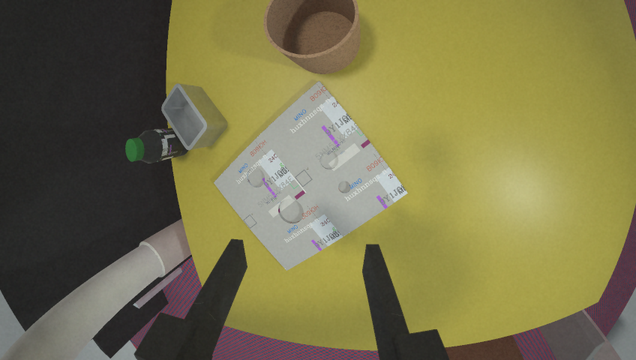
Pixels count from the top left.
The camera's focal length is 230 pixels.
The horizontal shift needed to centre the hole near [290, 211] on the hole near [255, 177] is 0.065 m.
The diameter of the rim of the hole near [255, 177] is 0.027 m.
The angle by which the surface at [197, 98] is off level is 90 degrees.
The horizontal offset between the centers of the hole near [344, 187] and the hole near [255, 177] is 0.117 m.
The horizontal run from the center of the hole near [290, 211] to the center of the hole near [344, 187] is 0.078 m.
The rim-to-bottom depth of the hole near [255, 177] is 0.004 m.
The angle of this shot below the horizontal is 72 degrees.
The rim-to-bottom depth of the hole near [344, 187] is 0.005 m.
